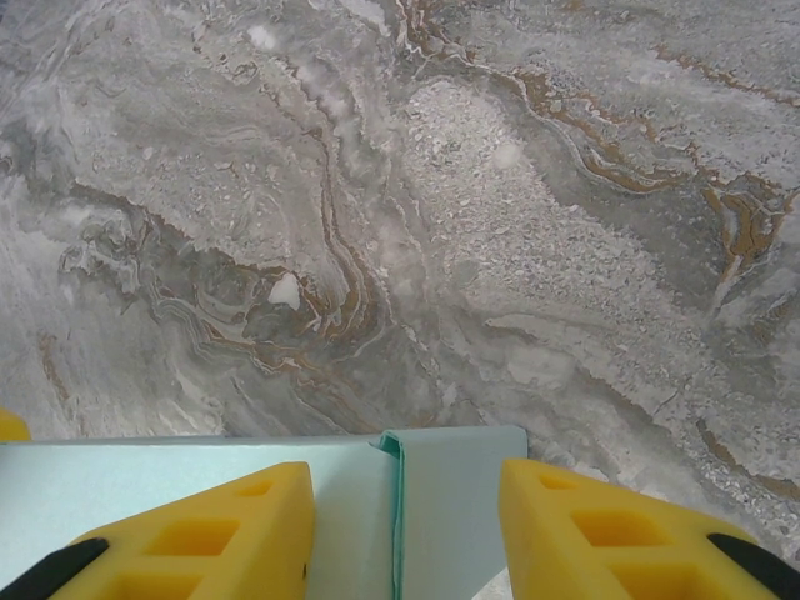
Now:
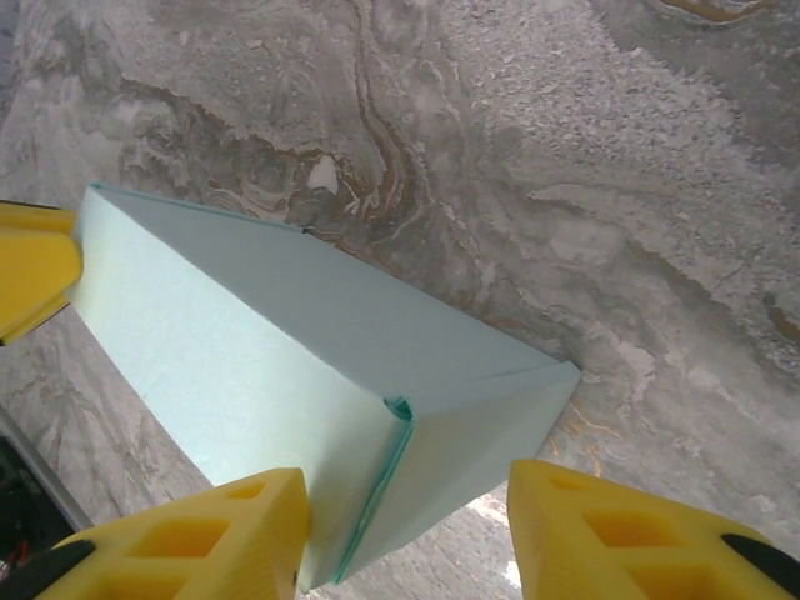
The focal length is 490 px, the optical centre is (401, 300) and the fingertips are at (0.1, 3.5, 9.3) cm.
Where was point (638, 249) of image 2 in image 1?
[586, 375]
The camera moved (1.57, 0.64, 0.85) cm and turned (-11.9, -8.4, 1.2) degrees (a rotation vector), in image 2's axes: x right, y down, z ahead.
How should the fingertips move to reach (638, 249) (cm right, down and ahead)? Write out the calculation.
Same point in image 1: (586, 375)
Lens distortion: small
Corrected for the turn = (586, 375) rotated by (11.9, 8.4, -1.2) degrees = (672, 269)
Parallax in x = 672 − 638 = 34 px
Pixels from centre = 672 − 401 = 271 px
Depth = (focal length × move right − pixels from centre × move ahead) ÷ parallax = (490 × 1.57 − 271 × 0.85) ÷ 34 = (769.3 − 230.35) ÷ 34 = 538.95 ÷ 34 = 15.9 cm
Right of the camera = (x − centre x) × depth ÷ focal length = (638 − 401) × 15.9 ÷ 490 = 7.7 cm
Down from the camera = (y − centre y) × depth ÷ focal length = (249 − 300) × 15.9 ÷ 490 = -1.7 cm
Offset = (right, down, depth) − fingertips = (7.7, -1.7, 15.9) − (0.1, 3.5, 9.3) = (7.6, -5.2, 6.6) cm
Between the fingers? no
